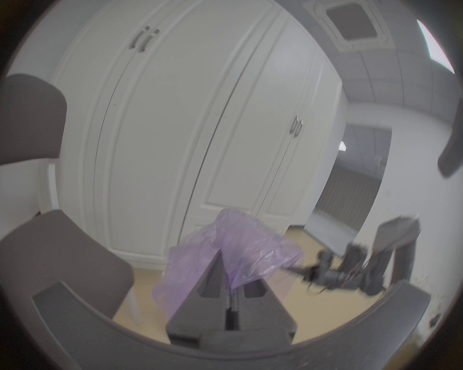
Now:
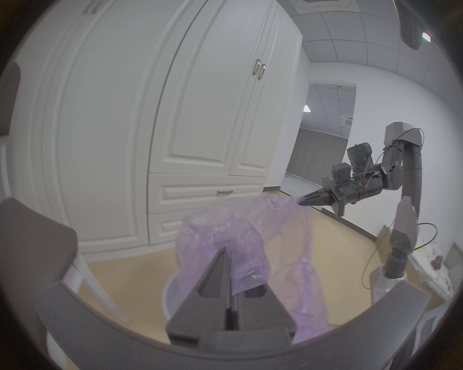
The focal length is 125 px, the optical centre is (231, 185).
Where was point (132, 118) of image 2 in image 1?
[179, 171]
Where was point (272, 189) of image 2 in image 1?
[296, 227]
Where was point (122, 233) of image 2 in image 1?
[152, 252]
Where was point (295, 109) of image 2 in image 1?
[329, 149]
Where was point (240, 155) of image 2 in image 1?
[267, 205]
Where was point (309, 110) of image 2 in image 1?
[344, 149]
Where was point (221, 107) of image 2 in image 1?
[257, 165]
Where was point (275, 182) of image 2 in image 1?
[300, 221]
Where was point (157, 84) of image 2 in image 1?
[204, 144]
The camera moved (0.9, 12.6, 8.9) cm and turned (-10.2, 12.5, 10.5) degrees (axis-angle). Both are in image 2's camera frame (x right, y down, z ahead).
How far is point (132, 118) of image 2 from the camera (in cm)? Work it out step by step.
Match in image 1: (179, 171)
Lens distortion: too large to triangulate
Depth: about 29.9 cm
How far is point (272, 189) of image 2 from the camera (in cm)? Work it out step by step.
Match in image 1: (296, 227)
Lens distortion: too large to triangulate
Depth: about 239.8 cm
